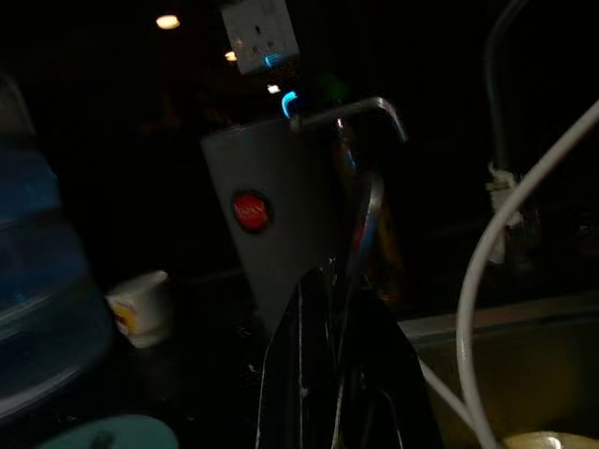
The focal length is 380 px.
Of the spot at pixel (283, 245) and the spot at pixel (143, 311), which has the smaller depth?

The spot at pixel (283, 245).

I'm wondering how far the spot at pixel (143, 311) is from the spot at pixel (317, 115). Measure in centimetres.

34.0 centimetres.

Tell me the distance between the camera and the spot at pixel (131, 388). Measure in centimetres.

41.0 centimetres.

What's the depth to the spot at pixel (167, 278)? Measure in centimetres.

51.7 centimetres.

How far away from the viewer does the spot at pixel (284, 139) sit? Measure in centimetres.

36.0 centimetres.

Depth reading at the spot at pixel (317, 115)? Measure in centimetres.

34.2 centimetres.

